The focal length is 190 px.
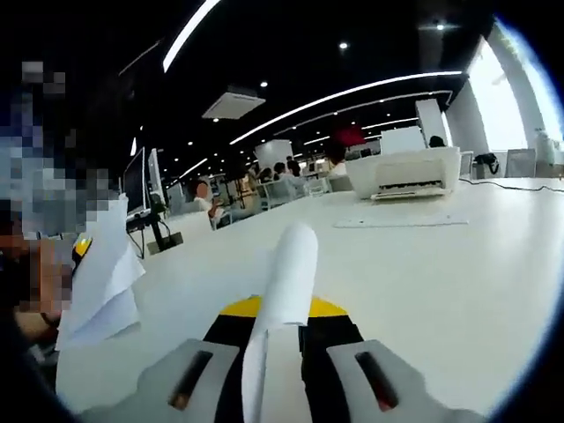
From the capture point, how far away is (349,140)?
272.8 cm

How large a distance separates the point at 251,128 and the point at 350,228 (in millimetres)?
4840

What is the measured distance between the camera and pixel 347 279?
0.191 m

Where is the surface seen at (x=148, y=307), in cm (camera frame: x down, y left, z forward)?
(13.2, 19.1, 18.9)

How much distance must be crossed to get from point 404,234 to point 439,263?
4.35 inches

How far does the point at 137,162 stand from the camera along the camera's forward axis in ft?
1.831

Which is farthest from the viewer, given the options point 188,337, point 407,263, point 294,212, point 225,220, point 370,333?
point 225,220

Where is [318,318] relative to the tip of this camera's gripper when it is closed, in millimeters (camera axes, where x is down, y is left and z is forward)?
(-5, -6, -49)

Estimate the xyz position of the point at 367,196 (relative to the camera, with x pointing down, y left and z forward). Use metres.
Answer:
(-0.067, -0.309, 0.630)

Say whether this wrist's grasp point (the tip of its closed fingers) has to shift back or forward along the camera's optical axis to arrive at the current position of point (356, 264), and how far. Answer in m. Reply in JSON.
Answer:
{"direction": "forward", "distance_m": 0.090}

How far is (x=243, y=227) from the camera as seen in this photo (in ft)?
1.986

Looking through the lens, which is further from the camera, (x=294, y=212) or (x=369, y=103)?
(x=369, y=103)

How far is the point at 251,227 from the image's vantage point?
57.9 cm

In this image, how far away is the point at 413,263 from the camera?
0.173 meters

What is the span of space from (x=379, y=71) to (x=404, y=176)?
12.340 feet

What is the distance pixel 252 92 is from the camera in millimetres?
2780

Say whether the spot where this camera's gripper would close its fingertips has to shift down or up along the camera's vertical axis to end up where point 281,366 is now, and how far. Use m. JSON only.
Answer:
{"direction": "down", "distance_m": 0.049}

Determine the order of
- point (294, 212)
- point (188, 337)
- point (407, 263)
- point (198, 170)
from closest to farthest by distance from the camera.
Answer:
point (188, 337)
point (407, 263)
point (294, 212)
point (198, 170)

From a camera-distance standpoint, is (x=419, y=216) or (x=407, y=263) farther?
(x=419, y=216)

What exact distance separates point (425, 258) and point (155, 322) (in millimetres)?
335

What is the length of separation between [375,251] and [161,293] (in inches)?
13.07

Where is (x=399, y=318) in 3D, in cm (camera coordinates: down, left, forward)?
(8.3, -9.3, 10.9)

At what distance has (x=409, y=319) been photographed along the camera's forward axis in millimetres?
103

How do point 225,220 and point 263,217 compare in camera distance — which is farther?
point 225,220

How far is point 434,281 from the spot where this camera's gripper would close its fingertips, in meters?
0.141

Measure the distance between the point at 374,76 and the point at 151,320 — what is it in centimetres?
439.1

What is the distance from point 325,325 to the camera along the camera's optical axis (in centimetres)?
7.3
